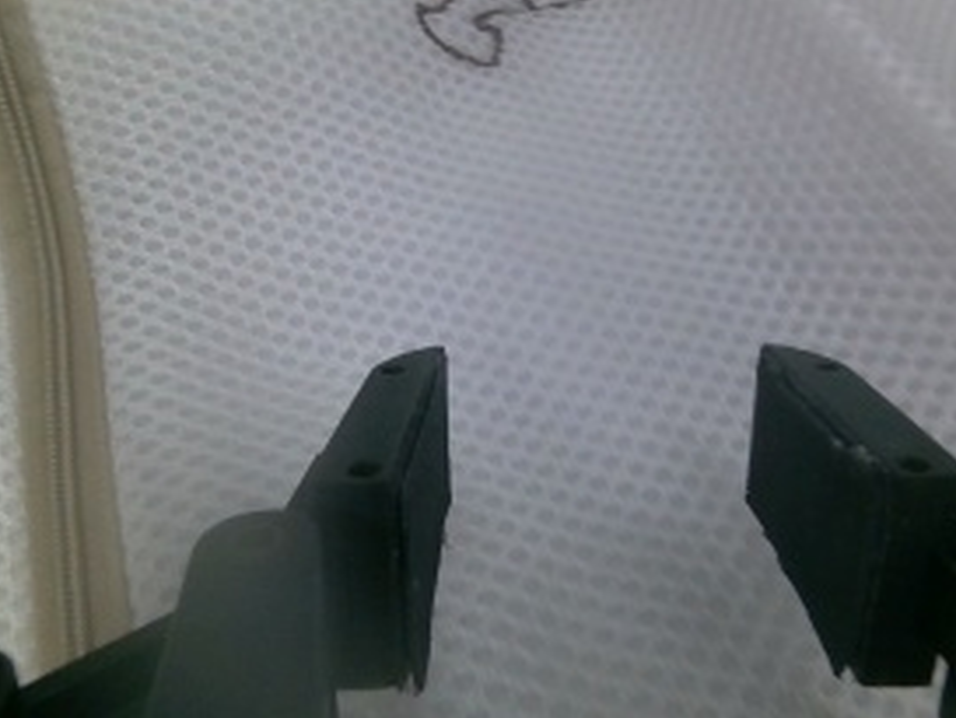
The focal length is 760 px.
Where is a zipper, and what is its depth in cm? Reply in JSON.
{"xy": [26, 173], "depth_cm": 16.6}
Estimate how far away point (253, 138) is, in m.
0.171
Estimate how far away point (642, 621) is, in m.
0.125
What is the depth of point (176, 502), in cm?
13.0
